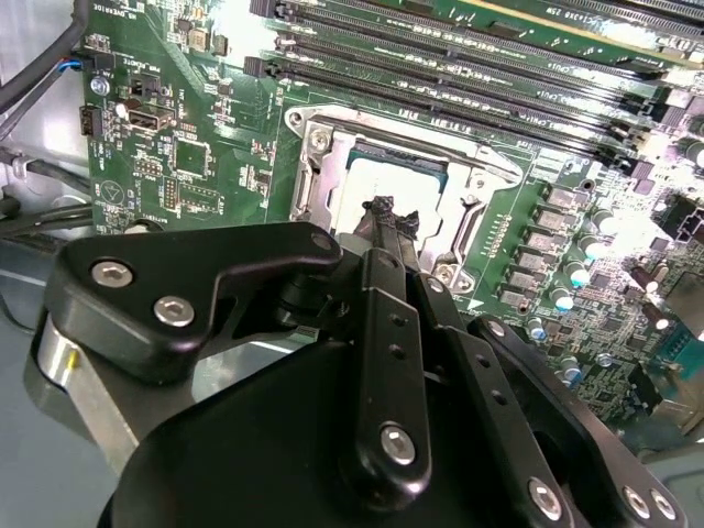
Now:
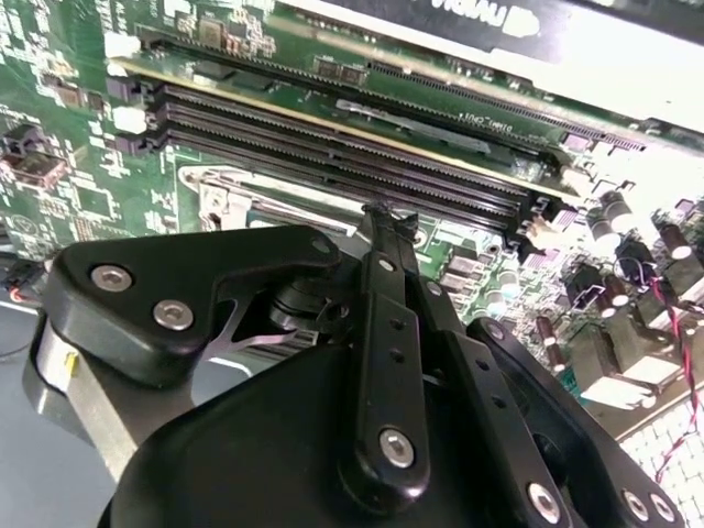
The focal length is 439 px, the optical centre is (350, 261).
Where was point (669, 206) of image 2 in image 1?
out of view
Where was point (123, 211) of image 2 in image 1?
[218, 167]
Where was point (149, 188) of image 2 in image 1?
[250, 137]
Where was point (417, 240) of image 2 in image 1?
[512, 179]
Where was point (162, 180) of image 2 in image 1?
[265, 127]
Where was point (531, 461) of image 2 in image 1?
on the gripper
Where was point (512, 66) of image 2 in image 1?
out of view
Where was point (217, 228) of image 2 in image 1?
[313, 176]
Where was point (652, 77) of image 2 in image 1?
out of view
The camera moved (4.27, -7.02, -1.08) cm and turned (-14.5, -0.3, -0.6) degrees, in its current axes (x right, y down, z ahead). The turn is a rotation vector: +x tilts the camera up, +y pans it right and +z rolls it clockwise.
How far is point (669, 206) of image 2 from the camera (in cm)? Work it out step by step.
In image 1: out of view, so can't triangulate
Depth ~ 15.3 cm
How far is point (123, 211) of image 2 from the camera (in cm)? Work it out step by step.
In image 1: (218, 167)
Lens distortion: small
With the camera's turn undone = (218, 167) rotated by (14.5, 0.3, 0.6) degrees = (210, 40)
Disparity in y = 40 - 211 = -171 px
Pixels from centre = 40 - 261 = -221 px
Depth = (focal length * move down - pixels from centre * move ahead) / disparity = (439 * (-7.02) - (-221) * (-1.08)) / (-171) = (-3081.78 - 238.68) / (-171) = -3320.46 / (-171) = 19.4 cm
